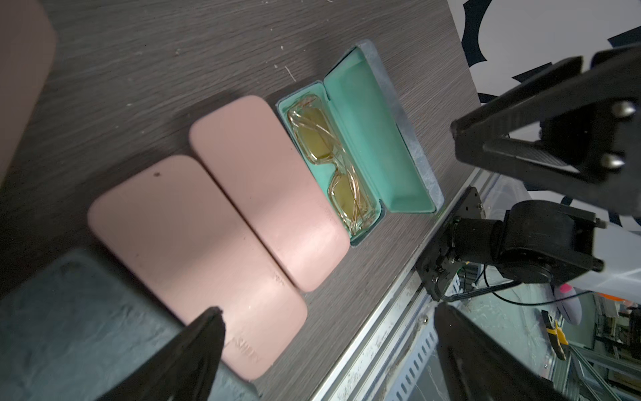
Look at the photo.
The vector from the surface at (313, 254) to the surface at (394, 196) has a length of 0.113m.
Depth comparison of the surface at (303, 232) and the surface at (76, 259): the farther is the surface at (303, 232).
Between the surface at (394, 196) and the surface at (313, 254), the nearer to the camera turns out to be the surface at (313, 254).
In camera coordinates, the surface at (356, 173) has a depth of 0.249m.
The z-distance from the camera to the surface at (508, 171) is 0.121m.
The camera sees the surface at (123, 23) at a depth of 0.163m.
